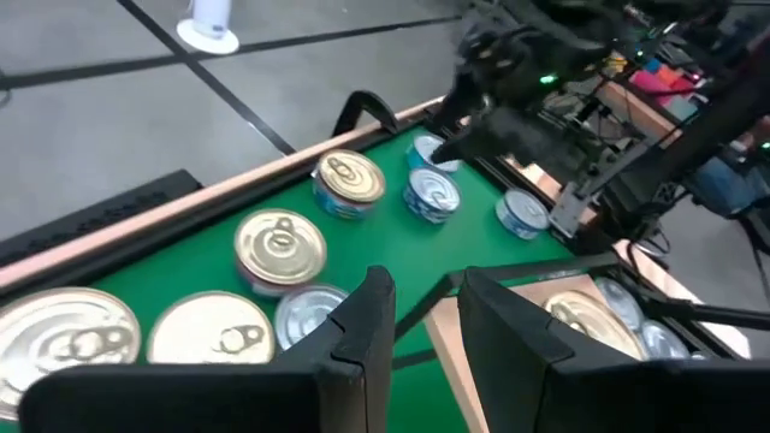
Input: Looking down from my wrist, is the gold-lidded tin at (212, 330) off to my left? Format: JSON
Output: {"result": true}
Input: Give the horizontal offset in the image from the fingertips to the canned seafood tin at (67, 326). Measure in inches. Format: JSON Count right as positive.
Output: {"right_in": -8.9}
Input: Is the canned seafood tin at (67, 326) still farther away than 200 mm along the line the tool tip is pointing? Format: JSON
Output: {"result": false}
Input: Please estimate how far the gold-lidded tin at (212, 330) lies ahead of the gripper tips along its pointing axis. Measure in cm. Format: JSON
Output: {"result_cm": 15.6}
